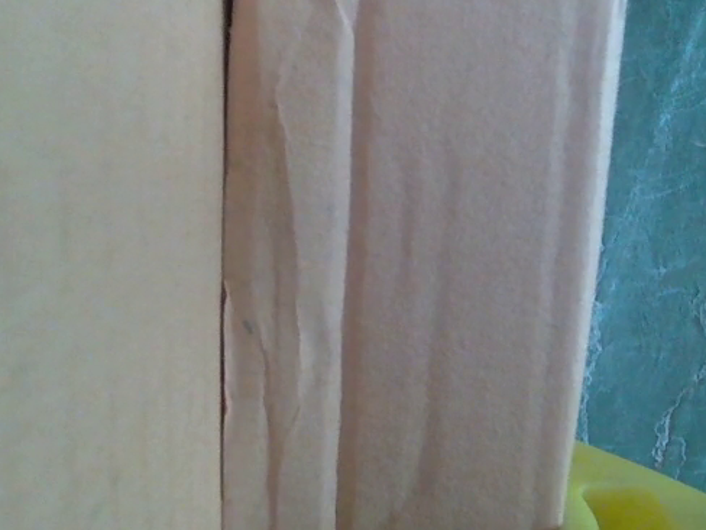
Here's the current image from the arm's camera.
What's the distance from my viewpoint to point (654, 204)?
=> The depth is 15.5 centimetres.
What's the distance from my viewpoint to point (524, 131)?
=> The depth is 5.2 centimetres.
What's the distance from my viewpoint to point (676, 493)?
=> The depth is 6.5 centimetres.
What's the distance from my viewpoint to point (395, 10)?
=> The depth is 5.0 centimetres.
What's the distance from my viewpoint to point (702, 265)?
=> The depth is 15.8 centimetres.
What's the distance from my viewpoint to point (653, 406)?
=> The depth is 16.5 centimetres.
